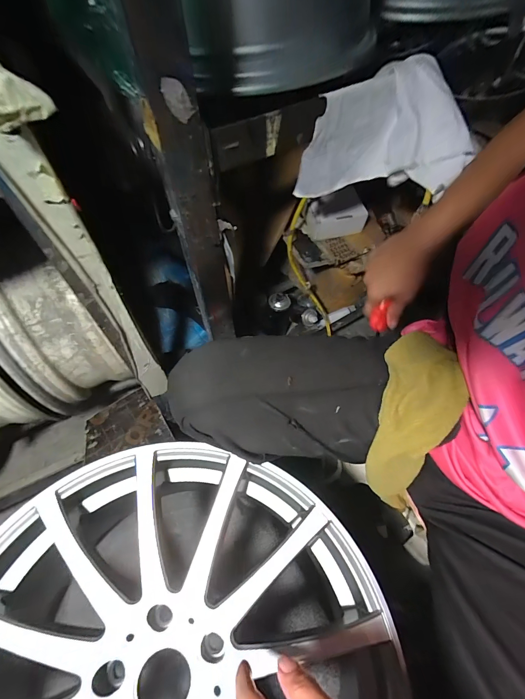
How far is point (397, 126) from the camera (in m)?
0.39
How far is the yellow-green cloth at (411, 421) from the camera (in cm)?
40.9
